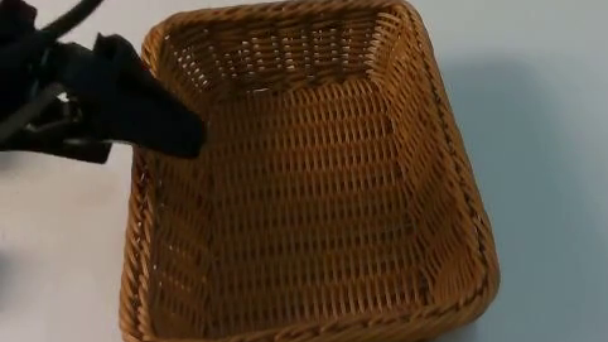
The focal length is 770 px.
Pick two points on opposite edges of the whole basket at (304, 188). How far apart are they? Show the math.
Actual span ~ 19.9 cm
Edge pixels: (129, 205), (470, 168)
Span in the image = sqrt((470 - 129)**2 + (205 - 168)**2) = 343 px
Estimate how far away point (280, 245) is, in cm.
49.9
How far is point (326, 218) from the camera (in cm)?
51.2
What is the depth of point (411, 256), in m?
0.49
